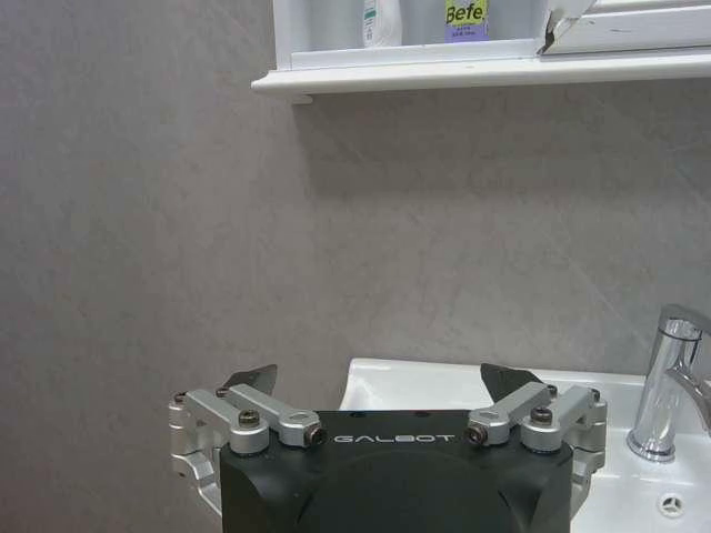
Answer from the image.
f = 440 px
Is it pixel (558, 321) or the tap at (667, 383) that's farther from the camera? Pixel (558, 321)
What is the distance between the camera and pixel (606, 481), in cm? ~50.7 cm
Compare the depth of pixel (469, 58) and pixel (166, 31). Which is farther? Pixel (166, 31)
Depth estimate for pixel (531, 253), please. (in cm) ~56.9 cm
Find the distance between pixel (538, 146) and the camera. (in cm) ~53.3 cm
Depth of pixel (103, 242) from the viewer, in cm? ~68.5 cm
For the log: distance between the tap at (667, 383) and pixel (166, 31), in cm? ~76.7 cm
